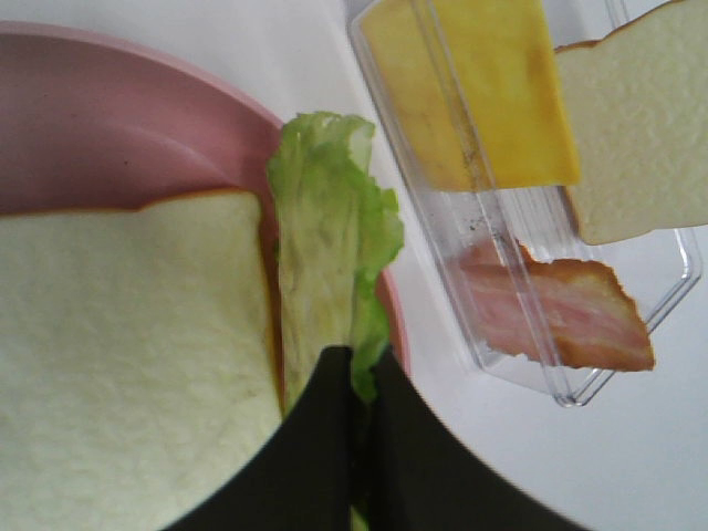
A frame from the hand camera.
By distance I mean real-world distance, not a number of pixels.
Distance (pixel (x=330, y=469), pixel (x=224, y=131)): 127 millimetres.
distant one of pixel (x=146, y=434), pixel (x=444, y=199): Pixel (x=444, y=199).
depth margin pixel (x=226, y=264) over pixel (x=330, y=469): 93 millimetres.
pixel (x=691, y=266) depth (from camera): 292 millimetres.
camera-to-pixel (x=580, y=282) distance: 191 millimetres.
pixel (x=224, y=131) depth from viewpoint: 175 millimetres.
